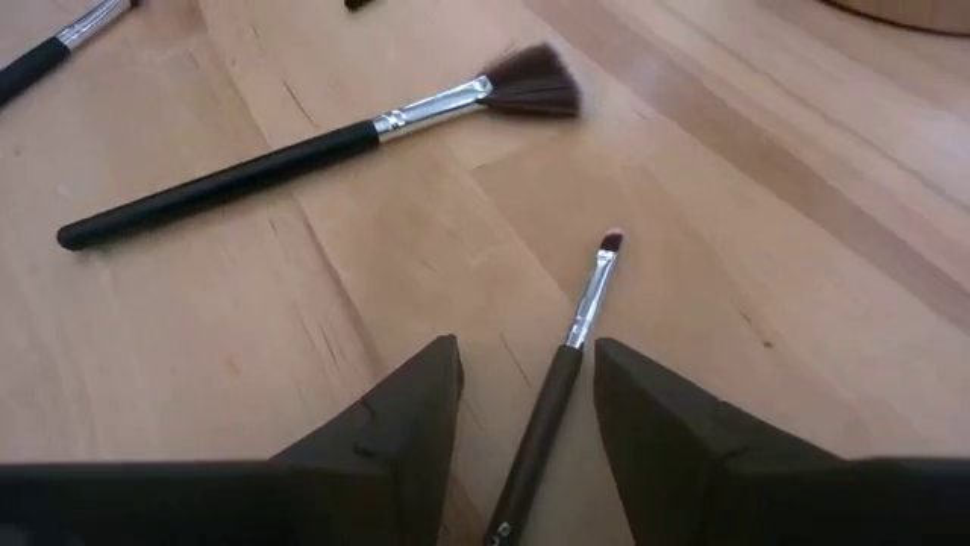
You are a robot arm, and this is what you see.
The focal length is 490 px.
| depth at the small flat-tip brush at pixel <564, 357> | 10 cm. |
